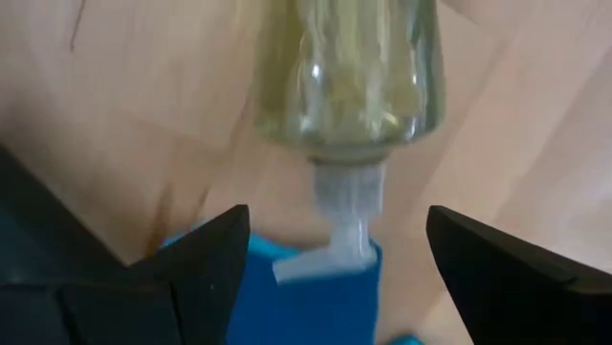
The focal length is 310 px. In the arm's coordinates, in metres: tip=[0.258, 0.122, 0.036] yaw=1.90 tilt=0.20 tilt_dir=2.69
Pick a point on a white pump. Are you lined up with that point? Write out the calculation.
White pump: pixel (337, 239)
Where the gripper would land: (316, 194)
Gap right in the image: about 0.010 m
Gap up in the image: about -0.023 m
Image right, in the arm's axes = (cos(yaw), sin(yaw)) = (cos(1.90), sin(1.90)) = (-0.323, 0.946)
Image up, in the arm's axes = (-sin(yaw), cos(yaw)) = (-0.946, -0.323)
Move = gap right * image right + gap up * image up = 0.010 * (-0.323, 0.946) + (-0.023) * (-0.946, -0.323) = (0.019, 0.017) m
New position = tip + move = (0.258, 0.122) + (0.019, 0.017) = (0.277, 0.139) m
Length of the move = sqrt(0.019^2 + 0.017^2) = 0.025 m
Lined up (within 0.02 m)? 0.025 >= 0.02, so no
